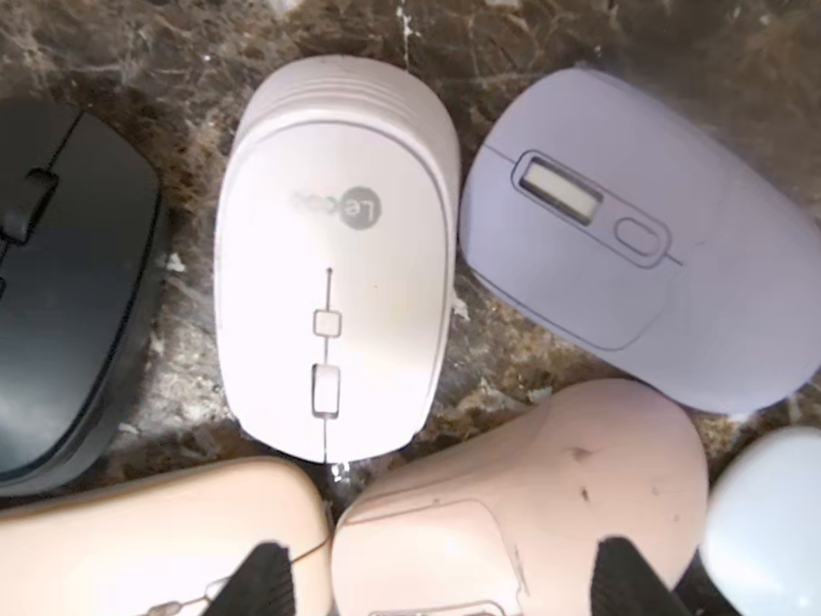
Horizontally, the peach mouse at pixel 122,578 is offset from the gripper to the left.
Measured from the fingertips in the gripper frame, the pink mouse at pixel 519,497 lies 0.7 inches to the right, 1.2 inches down and 1.6 inches forward.
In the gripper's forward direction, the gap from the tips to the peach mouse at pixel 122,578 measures 1.5 inches.
